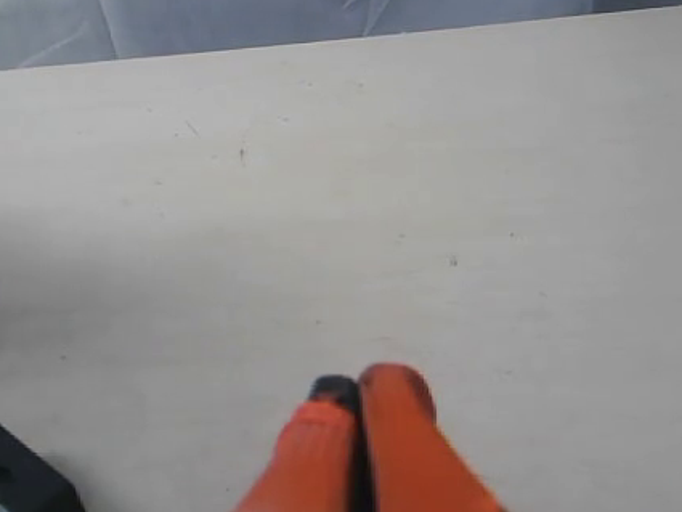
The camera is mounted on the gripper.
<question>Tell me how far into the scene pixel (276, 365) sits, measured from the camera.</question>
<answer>37.4 centimetres.</answer>
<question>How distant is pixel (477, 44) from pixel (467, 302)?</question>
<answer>32.1 centimetres.</answer>
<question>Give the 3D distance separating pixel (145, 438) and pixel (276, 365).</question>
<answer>6.6 centimetres.</answer>
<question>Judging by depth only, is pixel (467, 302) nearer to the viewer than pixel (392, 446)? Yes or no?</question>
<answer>No.</answer>
